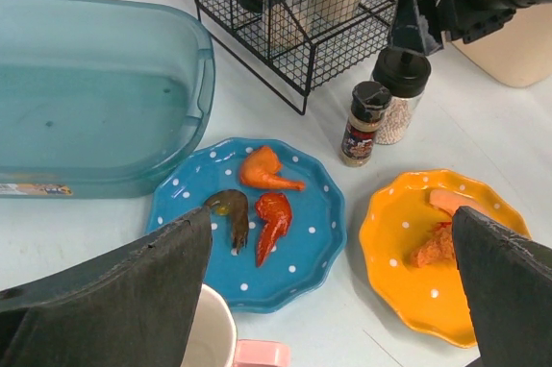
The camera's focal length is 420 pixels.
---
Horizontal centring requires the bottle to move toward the left.
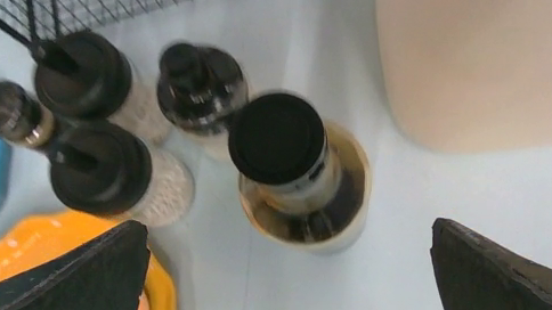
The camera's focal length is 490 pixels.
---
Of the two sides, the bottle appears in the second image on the left.
